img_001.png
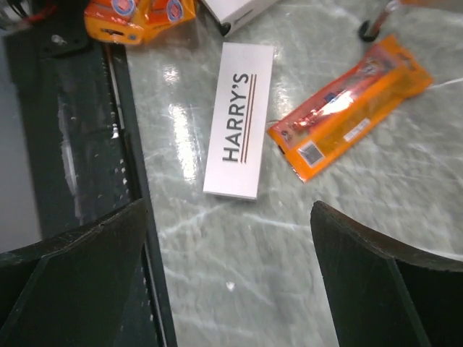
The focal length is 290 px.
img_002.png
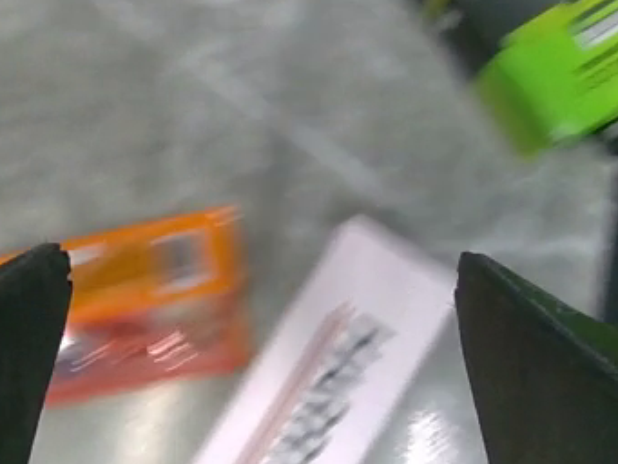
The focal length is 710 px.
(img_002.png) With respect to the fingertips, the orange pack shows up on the left side of the frame.
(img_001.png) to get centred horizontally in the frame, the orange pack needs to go left.
